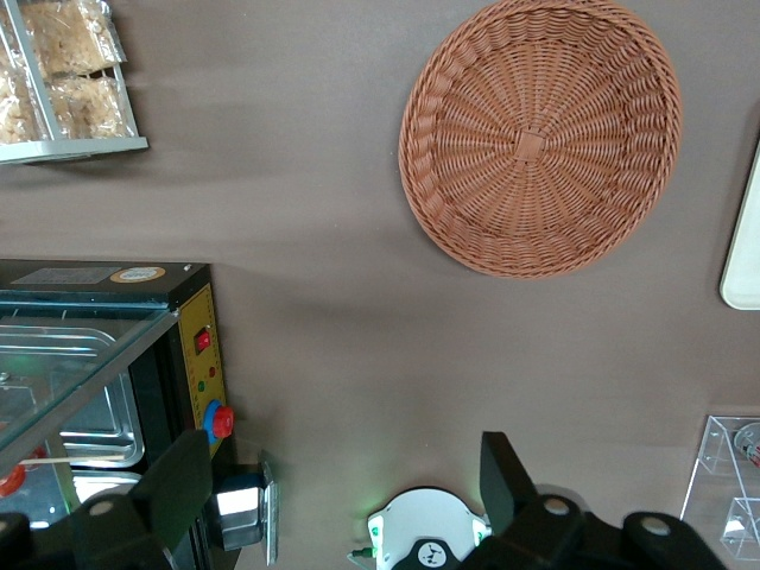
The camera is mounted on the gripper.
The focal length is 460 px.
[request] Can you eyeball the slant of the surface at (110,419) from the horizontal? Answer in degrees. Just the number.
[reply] 13
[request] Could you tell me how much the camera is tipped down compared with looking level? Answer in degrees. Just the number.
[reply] 70
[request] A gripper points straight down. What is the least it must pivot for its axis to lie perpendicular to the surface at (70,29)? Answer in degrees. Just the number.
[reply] 6
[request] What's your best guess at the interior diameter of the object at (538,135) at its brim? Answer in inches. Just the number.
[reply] 10.9
